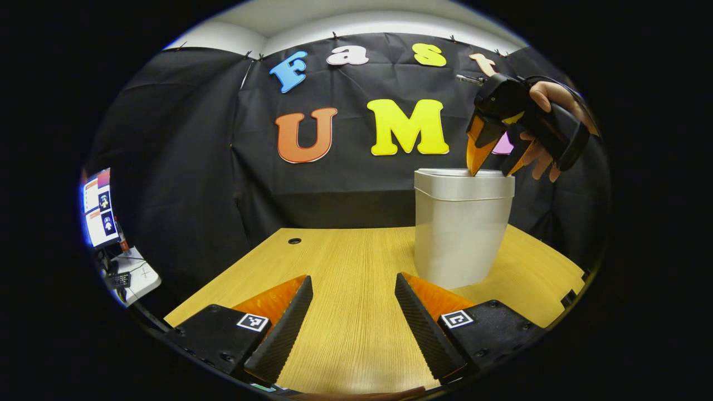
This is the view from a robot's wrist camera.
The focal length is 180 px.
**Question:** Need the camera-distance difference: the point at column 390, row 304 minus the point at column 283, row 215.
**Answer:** -483 mm

